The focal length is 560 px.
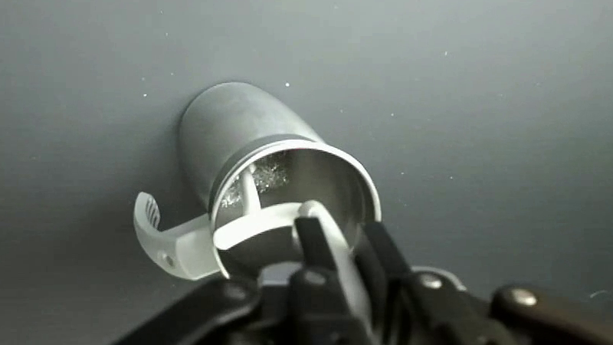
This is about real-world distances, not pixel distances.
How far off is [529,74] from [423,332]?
484 mm

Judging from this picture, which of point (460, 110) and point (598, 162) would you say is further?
point (598, 162)

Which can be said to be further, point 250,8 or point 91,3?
point 250,8

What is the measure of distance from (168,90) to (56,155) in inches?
4.32

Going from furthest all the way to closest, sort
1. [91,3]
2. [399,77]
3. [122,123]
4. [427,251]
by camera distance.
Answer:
[427,251] → [399,77] → [122,123] → [91,3]

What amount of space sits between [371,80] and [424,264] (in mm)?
193

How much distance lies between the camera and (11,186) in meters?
0.45

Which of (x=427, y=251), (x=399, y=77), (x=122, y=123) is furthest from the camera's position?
(x=427, y=251)

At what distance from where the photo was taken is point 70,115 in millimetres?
450

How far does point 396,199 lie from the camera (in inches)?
21.54

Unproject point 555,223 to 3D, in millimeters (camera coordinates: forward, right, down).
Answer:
(600, 249, 52)

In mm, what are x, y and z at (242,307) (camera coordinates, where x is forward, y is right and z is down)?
(114, -13, 28)

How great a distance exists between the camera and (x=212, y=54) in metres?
0.47

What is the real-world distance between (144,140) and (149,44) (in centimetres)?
8.0

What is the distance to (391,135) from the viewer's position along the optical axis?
1.735ft

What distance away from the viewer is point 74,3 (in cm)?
43.1

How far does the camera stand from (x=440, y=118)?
537mm

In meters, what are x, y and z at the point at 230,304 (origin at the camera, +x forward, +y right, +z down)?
(0.113, -0.016, 0.027)

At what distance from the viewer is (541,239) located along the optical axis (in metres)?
0.60

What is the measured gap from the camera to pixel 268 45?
479 millimetres

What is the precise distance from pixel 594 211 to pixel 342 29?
1.076 feet

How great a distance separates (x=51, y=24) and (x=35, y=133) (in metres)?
0.09
